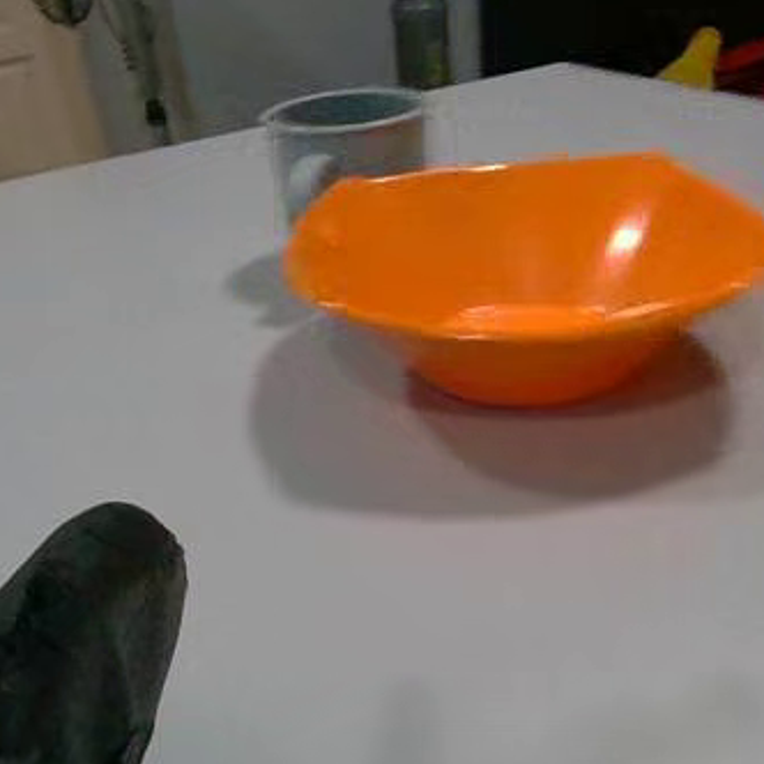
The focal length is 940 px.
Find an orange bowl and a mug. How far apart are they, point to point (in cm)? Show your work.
Orange bowl: pixel (525, 281), depth ≈ 40.9 cm
Mug: pixel (346, 132), depth ≈ 41.4 cm
Offset across the image ≈ 10.4 cm
Depth offset = 41.4 - 40.9 = 0.5 cm
Total distance = sqrt(offset across the image^2 + depth offset^2) = sqrt(10.4^2 + 0.5^2) = 10.4 cm
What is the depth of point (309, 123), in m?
0.475
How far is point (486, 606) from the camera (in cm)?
25.9
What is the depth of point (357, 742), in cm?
22.0
